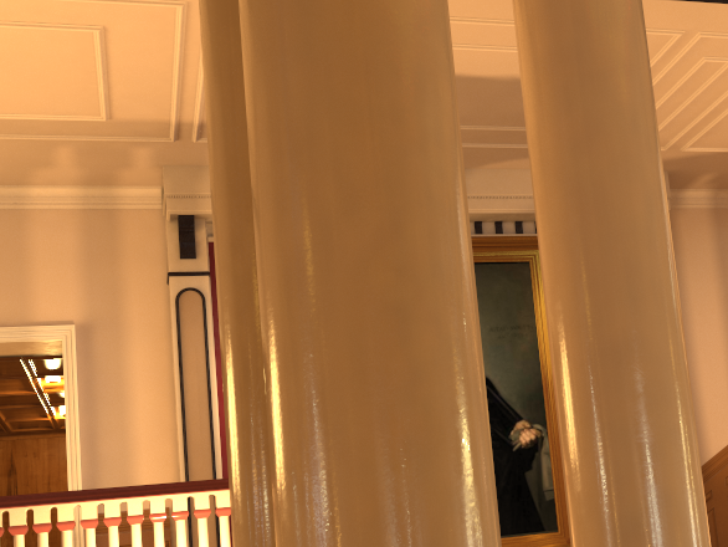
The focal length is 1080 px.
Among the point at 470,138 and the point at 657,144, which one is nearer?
the point at 657,144

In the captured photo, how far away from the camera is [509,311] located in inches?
445

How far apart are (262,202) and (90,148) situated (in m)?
8.79

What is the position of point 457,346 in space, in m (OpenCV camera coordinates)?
(0.15, 0.11, 1.64)

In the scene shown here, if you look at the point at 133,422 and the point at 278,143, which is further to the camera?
the point at 133,422

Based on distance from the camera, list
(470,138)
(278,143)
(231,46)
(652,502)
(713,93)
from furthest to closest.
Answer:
(470,138), (713,93), (231,46), (652,502), (278,143)

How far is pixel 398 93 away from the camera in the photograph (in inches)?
67.6

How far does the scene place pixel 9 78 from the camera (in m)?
8.86

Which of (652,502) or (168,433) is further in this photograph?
(168,433)

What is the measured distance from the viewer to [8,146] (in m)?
10.0

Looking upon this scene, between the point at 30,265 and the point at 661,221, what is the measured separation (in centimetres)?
895

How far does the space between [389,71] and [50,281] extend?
376 inches

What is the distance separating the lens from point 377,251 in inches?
64.4

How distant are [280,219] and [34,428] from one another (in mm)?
14181

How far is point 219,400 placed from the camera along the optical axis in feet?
34.4

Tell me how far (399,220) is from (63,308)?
9.53 meters

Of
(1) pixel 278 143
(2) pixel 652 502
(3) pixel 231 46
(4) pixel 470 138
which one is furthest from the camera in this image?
(4) pixel 470 138

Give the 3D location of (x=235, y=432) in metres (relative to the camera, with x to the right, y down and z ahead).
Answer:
(-0.28, 0.36, 2.45)

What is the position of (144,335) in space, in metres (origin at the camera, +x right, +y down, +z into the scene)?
(-2.08, 0.62, 10.80)

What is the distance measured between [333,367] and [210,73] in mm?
1289

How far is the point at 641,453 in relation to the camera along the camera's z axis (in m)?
2.51

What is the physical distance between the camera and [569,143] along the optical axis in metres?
2.76

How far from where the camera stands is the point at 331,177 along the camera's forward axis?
167 cm
